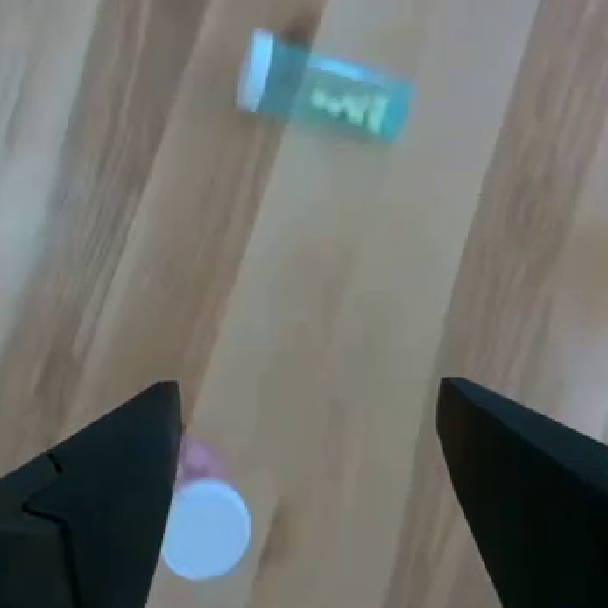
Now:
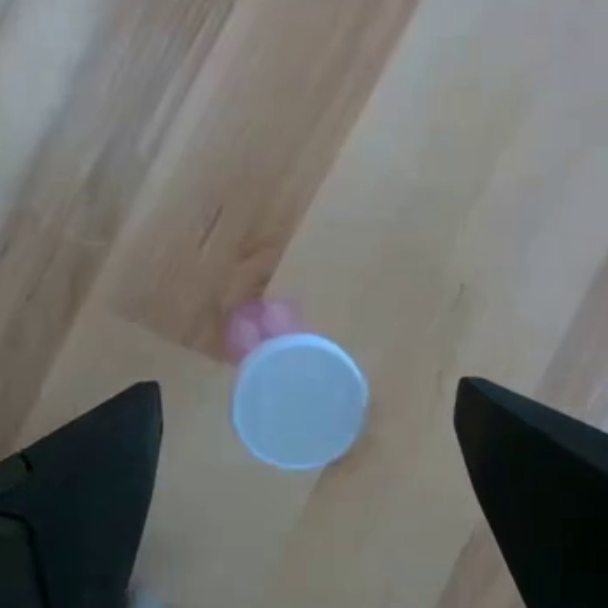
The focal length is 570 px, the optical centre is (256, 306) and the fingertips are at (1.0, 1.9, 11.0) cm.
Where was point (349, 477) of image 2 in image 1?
[278, 570]
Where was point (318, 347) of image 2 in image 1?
[220, 495]
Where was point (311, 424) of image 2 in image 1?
[213, 546]
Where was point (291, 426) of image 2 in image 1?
[201, 549]
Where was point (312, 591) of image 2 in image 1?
out of view
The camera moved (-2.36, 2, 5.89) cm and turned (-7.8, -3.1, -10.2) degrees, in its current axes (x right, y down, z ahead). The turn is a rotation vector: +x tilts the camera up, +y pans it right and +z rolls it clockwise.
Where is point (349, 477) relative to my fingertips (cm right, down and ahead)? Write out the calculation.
Match in image 1: (278, 570)
Lens distortion: small
Corrected for the turn = (278, 570) rotated by (7.8, 3.1, 10.2) degrees = (269, 484)
Parallax in x = 269 - 349 = -80 px
Pixels from centre = 269 - 256 = 13 px
Depth = (focal length * move right - pixels from centre * move ahead) / parallax = (570 * (-2.36) - 13 * 5.89) / (-80) = (-1345.2 - 76.57) / (-80) = -1421.77 / (-80) = 17.8 cm
Right of the camera = (x - centre x) * depth / focal length = (349 - 256) * 17.8 / 570 = 2.9 cm
Down from the camera = (y - centre y) * depth / focal length = (477 - 306) * 17.8 / 570 = 5.3 cm
From the fingertips = (right, down, depth) - fingertips = (2.9, 5.3, 17.8) - (1.0, 1.9, 11.0) = (1.9, 3.4, 6.8) cm
Between the fingers? no
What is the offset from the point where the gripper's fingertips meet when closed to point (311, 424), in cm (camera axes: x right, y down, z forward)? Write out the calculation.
Match in image 1: (213, 546)
Lens distortion: small
Corrected for the turn = (213, 546) rotated by (7.8, 3.1, 10.2) degrees = (212, 451)
Parallax in x = 212 - 311 = -99 px
Pixels from centre = 212 - 256 = -44 px
Depth = (focal length * move right - pixels from centre * move ahead) / parallax = (570 * (-2.36) - (-44) * 5.89) / (-99) = (-1345.2 - (-259.16)) / (-99) = -1086.04 / (-99) = 11.0 cm
Right of the camera = (x - centre x) * depth / focal length = (311 - 256) * 11.0 / 570 = 1.1 cm
Down from the camera = (y - centre y) * depth / focal length = (424 - 306) * 11.0 / 570 = 2.3 cm
From the fingertips = (right, down, depth) - fingertips = (1.1, 2.3, 11.0) - (1.0, 1.9, 11.0) = (0.1, 0.4, 0.0) cm
Between the fingers? yes
